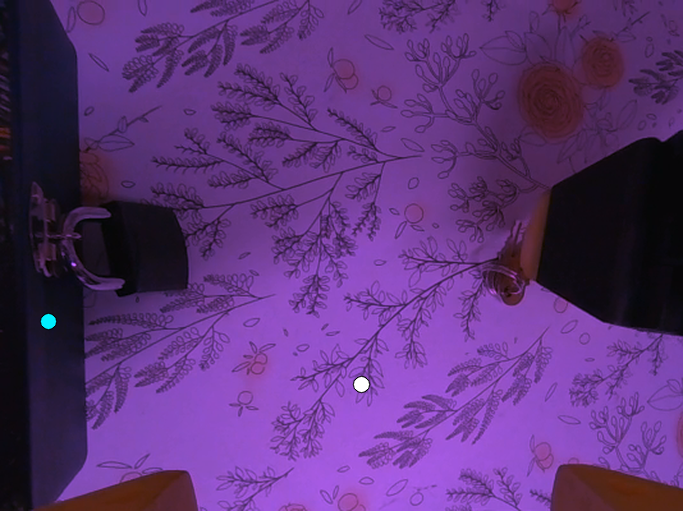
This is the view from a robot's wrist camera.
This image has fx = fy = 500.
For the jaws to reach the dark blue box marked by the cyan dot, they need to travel 3 inches to the left, 0 inches up and 2 inches forward.
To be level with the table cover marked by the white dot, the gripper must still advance 4 inches.
